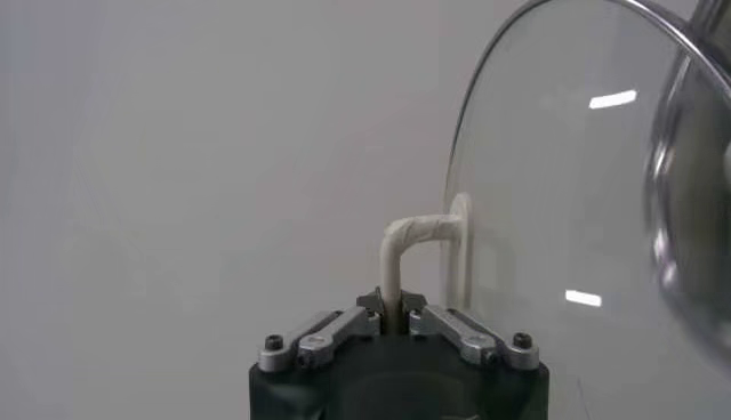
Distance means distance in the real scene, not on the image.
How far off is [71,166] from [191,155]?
0.245 meters

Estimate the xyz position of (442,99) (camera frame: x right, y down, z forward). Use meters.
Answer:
(0.107, -0.159, 0.534)

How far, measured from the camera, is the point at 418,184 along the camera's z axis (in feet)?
1.772

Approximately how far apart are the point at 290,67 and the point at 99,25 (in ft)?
1.239

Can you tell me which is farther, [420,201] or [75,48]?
[75,48]

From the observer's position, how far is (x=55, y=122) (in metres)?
0.674

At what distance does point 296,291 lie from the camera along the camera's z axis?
1.871 feet

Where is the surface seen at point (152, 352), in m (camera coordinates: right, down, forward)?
(-0.360, 0.235, 0.625)

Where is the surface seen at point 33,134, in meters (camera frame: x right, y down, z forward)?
(-0.613, -0.142, 0.683)

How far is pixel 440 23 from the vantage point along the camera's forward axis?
53.5 centimetres

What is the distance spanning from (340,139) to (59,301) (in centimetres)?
58.7

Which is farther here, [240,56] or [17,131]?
[17,131]

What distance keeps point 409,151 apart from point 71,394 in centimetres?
72.0

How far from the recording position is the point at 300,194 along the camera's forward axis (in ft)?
1.875

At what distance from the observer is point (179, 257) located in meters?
0.618

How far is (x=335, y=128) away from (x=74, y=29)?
1.737ft

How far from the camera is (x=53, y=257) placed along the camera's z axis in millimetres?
672

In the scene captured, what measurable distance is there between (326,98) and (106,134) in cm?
40.6

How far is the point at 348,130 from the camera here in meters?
0.558

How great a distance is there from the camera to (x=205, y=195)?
61.1 cm

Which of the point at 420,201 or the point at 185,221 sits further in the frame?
the point at 185,221
